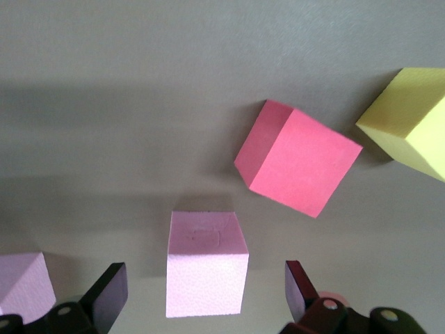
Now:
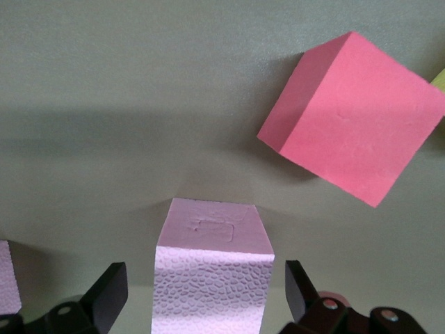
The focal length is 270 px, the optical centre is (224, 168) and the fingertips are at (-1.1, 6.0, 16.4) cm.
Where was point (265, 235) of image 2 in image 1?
[242, 238]
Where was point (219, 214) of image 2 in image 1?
[208, 223]
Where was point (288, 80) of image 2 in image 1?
[255, 122]
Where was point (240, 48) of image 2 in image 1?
[217, 98]
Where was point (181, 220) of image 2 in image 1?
[181, 231]
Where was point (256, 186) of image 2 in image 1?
[234, 198]
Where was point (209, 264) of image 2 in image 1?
[205, 263]
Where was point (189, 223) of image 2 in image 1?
[187, 233]
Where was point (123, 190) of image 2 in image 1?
[132, 208]
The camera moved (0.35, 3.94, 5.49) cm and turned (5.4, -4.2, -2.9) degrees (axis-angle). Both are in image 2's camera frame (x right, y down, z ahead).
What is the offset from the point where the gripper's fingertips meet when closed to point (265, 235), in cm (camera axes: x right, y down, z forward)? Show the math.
Match in image 1: (242, 238)
Lens distortion: small
With the camera's turn undone = (242, 238) rotated by (-5.4, 4.2, 2.9) degrees = (258, 268)
Disparity in y = 268 - 235 = 33 px
Pixels from centre = 268 - 168 = 100 px
Depth = (focal length * move down - pixels from centre * move ahead) / disparity = (270 * 3.94 - 100 * 5.49) / 33 = (1063.8 - 549) / 33 = 514.8 / 33 = 15.6 cm
Right of the camera = (x - centre x) * depth / focal length = (265 - 224) * 15.6 / 270 = 2.4 cm
Down from the camera = (y - centre y) * depth / focal length = (235 - 168) * 15.6 / 270 = 3.9 cm
Offset = (right, down, depth) - fingertips = (2.4, 3.9, 15.6) - (-1.1, 6.0, 16.4) = (3.5, -2.1, -0.8) cm
Is that point where the fingertips would close? no
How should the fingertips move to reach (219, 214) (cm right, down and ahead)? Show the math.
Match in image 1: (208, 223)
Lens distortion: small
With the camera's turn undone = (208, 223) rotated by (-5.4, 4.2, 2.9) degrees = (224, 250)
Disparity in y = 250 - 214 = 36 px
Pixels from centre = 250 - 168 = 82 px
Depth = (focal length * move down - pixels from centre * move ahead) / disparity = (270 * 3.94 - 82 * 5.49) / 36 = (1063.8 - 450.18) / 36 = 613.62 / 36 = 17.0 cm
Right of the camera = (x - centre x) * depth / focal length = (219 - 224) * 17.0 / 270 = -0.3 cm
Down from the camera = (y - centre y) * depth / focal length = (214 - 168) * 17.0 / 270 = 2.9 cm
Offset = (right, down, depth) - fingertips = (-0.3, 2.9, 17.0) - (-1.1, 6.0, 16.4) = (0.8, -3.1, 0.6) cm
Is that point where the fingertips would close? no
